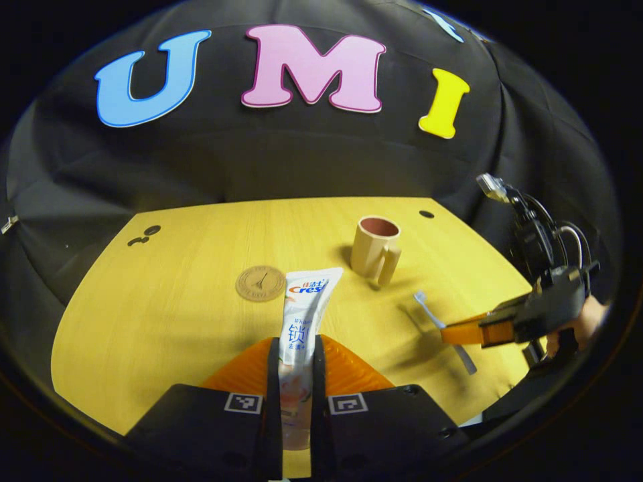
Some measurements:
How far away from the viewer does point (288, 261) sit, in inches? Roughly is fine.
approx. 16 inches
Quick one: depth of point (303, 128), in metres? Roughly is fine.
approx. 0.48 metres
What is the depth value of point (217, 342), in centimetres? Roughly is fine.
approx. 24 centimetres
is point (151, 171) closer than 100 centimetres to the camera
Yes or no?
yes
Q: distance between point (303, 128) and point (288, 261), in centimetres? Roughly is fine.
approx. 38 centimetres
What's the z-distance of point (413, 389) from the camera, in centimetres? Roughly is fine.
approx. 6 centimetres
